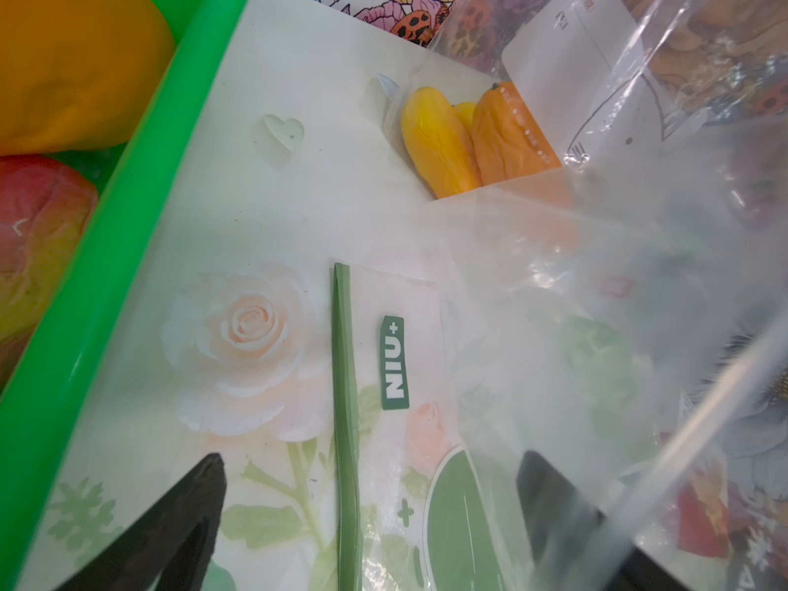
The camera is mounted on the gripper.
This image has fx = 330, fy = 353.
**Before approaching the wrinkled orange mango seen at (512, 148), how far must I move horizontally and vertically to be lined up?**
Right: 0.114 m and up: 0.059 m

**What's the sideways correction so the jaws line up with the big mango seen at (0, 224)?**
Left: 0.145 m

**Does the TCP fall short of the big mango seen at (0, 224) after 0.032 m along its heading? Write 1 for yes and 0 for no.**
1

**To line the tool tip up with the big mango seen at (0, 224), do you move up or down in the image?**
Up

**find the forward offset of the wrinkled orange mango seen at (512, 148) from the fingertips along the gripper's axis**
~0.232 m

